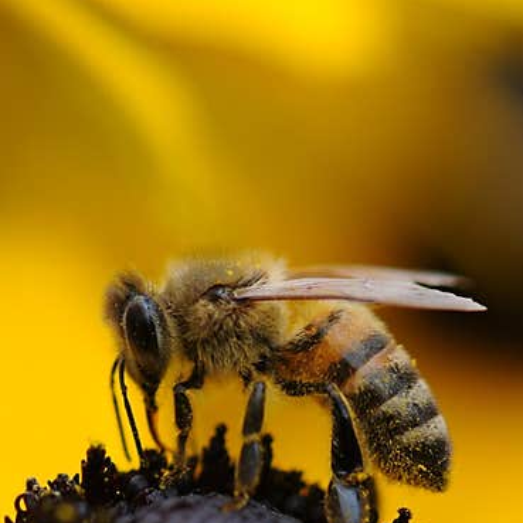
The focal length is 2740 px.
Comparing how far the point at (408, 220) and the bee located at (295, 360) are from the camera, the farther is the point at (408, 220).
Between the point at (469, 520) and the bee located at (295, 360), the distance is 25 mm.
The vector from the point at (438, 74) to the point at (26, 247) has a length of 20 mm.
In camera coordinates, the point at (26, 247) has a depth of 121 mm.
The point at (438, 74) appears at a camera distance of 124 mm.
